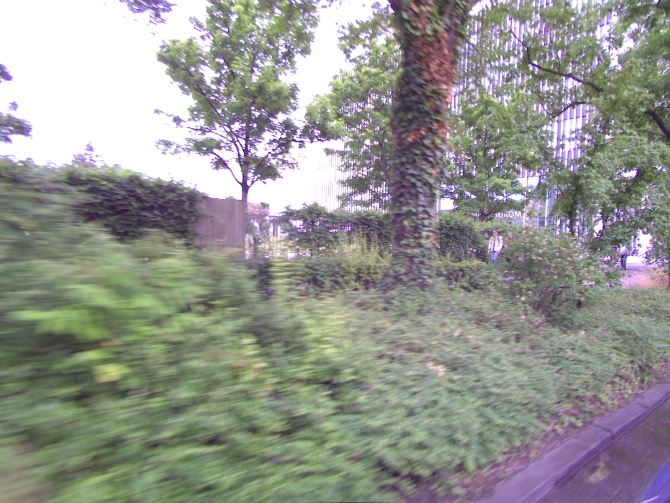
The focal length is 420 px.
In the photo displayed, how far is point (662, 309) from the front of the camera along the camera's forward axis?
6.57 meters

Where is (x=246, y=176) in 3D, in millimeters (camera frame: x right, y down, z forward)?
(-2961, -2419, 14064)

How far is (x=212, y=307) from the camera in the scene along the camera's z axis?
6.59m

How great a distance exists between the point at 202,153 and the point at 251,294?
7029mm

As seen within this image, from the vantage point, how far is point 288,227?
11785 millimetres

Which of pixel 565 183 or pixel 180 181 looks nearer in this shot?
pixel 565 183

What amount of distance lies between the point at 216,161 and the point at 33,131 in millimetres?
5137

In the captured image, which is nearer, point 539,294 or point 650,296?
point 539,294

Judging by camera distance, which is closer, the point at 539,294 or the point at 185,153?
the point at 539,294

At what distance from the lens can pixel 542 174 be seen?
7610 mm

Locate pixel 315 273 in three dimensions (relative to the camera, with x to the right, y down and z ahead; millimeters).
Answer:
(-355, 382, 7729)

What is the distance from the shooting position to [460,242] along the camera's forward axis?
17.3m

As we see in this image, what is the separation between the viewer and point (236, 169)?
12.8 meters

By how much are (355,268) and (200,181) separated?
4.54 metres

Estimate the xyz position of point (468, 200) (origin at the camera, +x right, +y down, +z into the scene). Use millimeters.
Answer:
(6677, -2468, 20475)

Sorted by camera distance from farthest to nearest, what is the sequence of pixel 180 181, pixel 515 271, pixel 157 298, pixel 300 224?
pixel 300 224
pixel 180 181
pixel 157 298
pixel 515 271

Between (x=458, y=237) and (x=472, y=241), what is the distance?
4.95 ft

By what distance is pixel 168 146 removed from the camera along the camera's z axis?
559 inches

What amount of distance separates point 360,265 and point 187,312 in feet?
11.6

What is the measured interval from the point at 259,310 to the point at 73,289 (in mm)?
5316

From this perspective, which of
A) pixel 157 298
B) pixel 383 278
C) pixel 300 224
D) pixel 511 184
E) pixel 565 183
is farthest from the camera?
pixel 511 184

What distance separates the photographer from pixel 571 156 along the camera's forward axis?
22.1 feet

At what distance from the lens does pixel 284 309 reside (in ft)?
23.9
